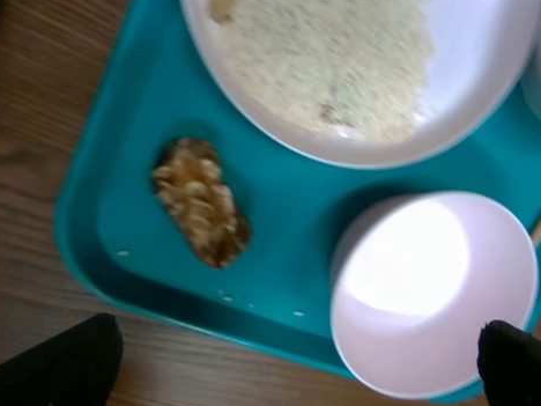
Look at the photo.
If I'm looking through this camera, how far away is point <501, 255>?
205 millimeters.
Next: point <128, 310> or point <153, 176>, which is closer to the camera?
Point <153, 176>.
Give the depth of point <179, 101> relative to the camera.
197 millimeters.
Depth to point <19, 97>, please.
190 millimeters.
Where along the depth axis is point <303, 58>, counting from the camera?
193 millimeters.
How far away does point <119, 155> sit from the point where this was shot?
199 millimeters.
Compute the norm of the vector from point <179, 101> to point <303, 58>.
67 millimeters.
